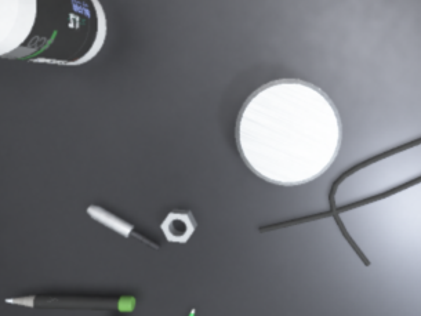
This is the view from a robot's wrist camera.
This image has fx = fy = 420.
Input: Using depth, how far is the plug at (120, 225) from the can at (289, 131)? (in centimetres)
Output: 17.3 centimeters.
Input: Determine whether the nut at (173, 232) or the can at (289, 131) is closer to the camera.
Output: The can.
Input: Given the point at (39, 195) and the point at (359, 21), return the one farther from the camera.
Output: The point at (39, 195).
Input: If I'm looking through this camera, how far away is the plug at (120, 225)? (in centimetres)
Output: 39.1 centimeters.
